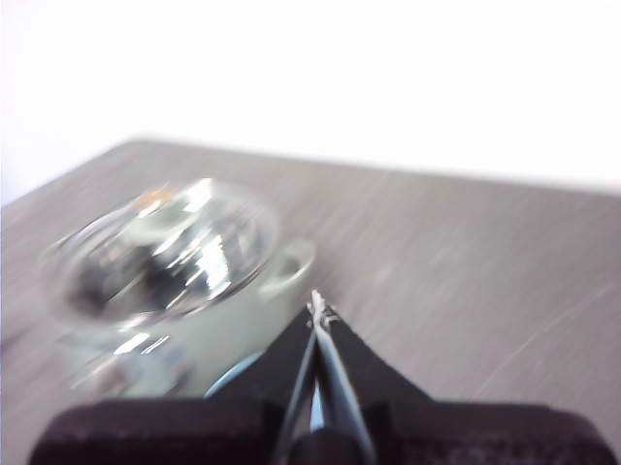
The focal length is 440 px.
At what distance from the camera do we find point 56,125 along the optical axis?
3.857 ft

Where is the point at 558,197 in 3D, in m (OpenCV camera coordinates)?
(0.392, -0.056, 0.718)

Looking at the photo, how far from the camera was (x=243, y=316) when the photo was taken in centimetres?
41.9

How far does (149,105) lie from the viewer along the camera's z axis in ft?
3.50

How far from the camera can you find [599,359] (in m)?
0.47

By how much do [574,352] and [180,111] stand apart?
3.038ft

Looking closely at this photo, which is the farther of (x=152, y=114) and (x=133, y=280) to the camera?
(x=152, y=114)

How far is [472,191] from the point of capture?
29.83 inches

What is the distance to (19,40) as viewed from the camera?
1094mm

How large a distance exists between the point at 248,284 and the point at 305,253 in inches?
3.05

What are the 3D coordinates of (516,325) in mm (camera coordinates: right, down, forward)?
(231, 111, 512)

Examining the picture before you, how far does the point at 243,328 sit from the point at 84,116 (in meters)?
0.99

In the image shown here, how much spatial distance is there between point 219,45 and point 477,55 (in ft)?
1.66

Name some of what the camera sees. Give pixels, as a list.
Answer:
- blue plate [230,375]

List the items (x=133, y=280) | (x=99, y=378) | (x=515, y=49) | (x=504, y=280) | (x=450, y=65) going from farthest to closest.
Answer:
(x=450, y=65), (x=515, y=49), (x=504, y=280), (x=133, y=280), (x=99, y=378)

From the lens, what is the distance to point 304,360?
9.7 centimetres

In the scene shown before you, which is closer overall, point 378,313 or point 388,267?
point 378,313

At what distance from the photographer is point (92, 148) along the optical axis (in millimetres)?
1067
